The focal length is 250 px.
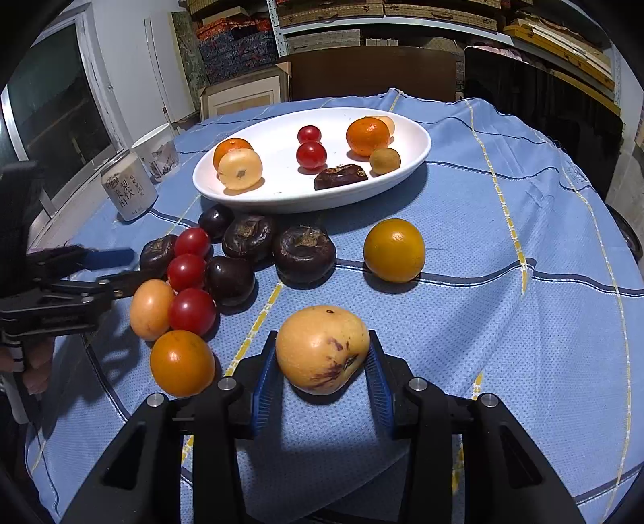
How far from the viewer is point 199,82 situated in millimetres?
1110

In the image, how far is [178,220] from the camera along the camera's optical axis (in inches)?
9.13

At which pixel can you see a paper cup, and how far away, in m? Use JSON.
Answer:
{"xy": [157, 151], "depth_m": 0.286}

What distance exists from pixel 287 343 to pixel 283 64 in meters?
1.393

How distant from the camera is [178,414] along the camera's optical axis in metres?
0.061

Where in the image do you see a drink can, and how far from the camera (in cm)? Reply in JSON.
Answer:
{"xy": [129, 189], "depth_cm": 23.4}

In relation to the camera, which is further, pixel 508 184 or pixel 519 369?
pixel 508 184

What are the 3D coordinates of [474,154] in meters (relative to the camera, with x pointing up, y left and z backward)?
(0.154, -0.193, -0.247)

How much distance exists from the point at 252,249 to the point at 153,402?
0.116 meters

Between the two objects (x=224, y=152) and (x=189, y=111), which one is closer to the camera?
(x=224, y=152)

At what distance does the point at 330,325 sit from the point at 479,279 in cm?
10.7

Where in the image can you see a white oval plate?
[415,155]

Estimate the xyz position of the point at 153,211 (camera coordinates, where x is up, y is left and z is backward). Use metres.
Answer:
(0.083, 0.223, -0.263)

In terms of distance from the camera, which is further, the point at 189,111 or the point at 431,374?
the point at 189,111

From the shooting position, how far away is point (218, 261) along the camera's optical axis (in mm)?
144

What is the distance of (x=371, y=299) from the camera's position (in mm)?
145

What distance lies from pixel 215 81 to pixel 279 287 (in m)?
1.758

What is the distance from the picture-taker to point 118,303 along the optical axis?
0.173 meters

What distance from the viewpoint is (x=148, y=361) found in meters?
0.135

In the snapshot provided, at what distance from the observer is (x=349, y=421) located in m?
0.103

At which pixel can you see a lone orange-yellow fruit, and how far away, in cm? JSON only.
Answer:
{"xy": [395, 250], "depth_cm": 12.8}
